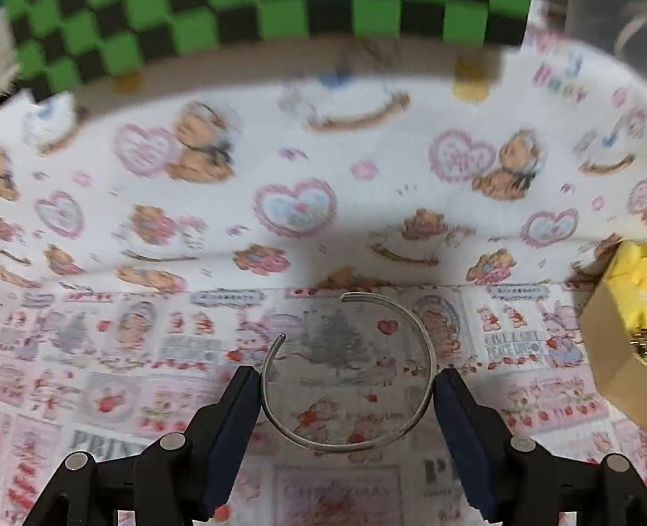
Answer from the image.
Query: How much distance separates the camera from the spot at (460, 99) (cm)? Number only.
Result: 11.5
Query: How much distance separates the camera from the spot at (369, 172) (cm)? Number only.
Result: 14.0
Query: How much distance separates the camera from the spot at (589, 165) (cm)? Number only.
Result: 12.9
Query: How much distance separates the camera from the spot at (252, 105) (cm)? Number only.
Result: 11.9
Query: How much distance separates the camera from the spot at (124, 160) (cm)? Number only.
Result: 13.1
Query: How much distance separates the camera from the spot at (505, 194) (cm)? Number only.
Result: 14.5
